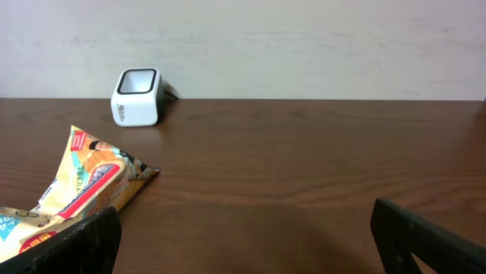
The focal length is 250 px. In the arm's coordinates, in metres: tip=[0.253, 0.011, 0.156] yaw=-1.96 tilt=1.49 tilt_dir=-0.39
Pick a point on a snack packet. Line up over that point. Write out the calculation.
Snack packet: pixel (102, 175)
Spot straight below the gripper: below the image
Gap right in the image ≈ -0.166 m
Gap up in the image ≈ 0.161 m
Image right, in the arm's axes = (cos(yaw), sin(yaw)) = (cos(-1.96), sin(-1.96)) = (-0.379, -0.925)
Image up, in the arm's axes = (-sin(yaw), cos(yaw)) = (0.925, -0.379)
Move = gap right × image right + gap up × image up = -0.166 × (-0.379, -0.925) + 0.161 × (0.925, -0.379) = (0.212, 0.093) m
Target = tip + move = (0.253, 0.011) + (0.212, 0.093) = (0.465, 0.104) m
Length of the move = √(0.212² + 0.093²) = 0.232 m
Already lined up (within 0.02 m)? 0.232 ≥ 0.02, so no
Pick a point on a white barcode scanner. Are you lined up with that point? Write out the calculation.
White barcode scanner: pixel (137, 98)
Spot straight below the gripper: below the image
Gap right in the image ≈ -0.200 m
Gap up in the image ≈ 0.372 m
Image right, in the arm's axes = (cos(yaw), sin(yaw)) = (cos(-1.96), sin(-1.96)) = (-0.379, -0.925)
Image up, in the arm's axes = (-sin(yaw), cos(yaw)) = (0.925, -0.379)
Move = gap right × image right + gap up × image up = -0.200 × (-0.379, -0.925) + 0.372 × (0.925, -0.379) = (0.420, 0.044) m
Target = tip + move = (0.253, 0.011) + (0.420, 0.044) = (0.673, 0.055) m
Length of the move = √(0.420² + 0.044²) = 0.422 m
Lined up (within 0.02 m)? 0.422 ≥ 0.02, so no
